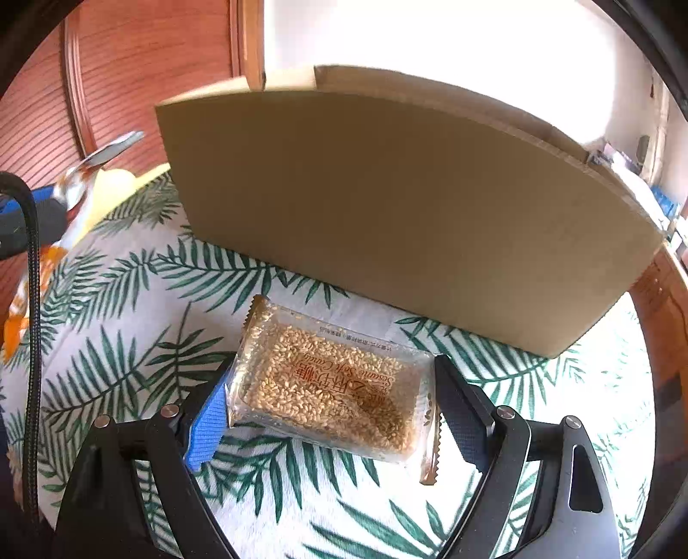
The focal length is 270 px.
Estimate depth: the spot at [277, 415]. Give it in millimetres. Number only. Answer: 93
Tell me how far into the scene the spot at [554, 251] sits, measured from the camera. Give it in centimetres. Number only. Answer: 8.3
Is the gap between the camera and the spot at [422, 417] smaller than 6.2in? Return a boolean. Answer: True
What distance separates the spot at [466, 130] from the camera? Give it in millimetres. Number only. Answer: 69
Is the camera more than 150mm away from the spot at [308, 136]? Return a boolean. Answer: False
